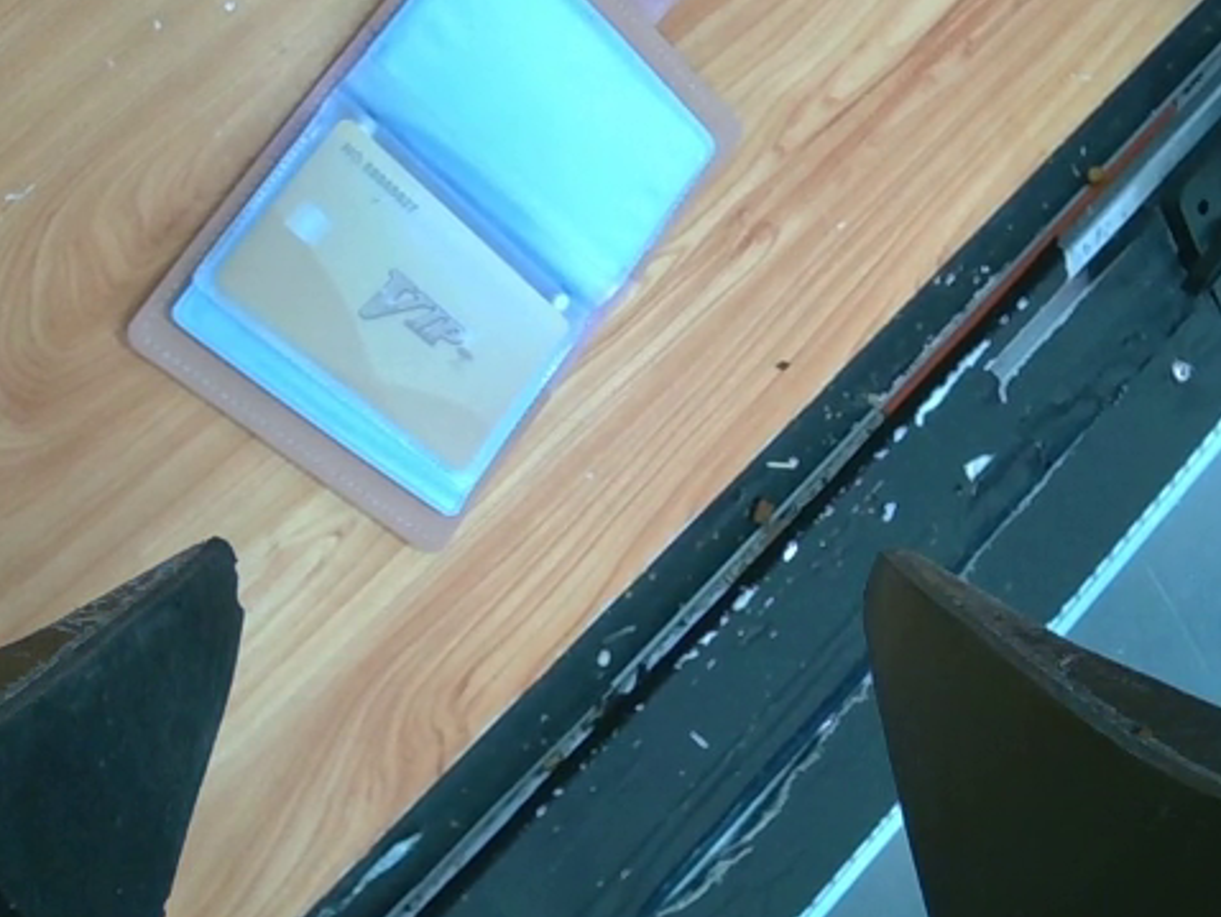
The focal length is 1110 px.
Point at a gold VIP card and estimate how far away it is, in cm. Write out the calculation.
Position in the image: (356, 269)
Edge pixels: (276, 198), (519, 401)
Span in pixels = √((519 - 276)² + (401 - 198)²) = 317 px
Real span ≈ 8.5 cm
Depth = focal length · real span / span in pixels = 1110 · 8.5 / 317 = 29.8 cm
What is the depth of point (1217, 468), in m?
0.467
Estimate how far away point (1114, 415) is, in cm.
43.1
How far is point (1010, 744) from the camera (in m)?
0.103
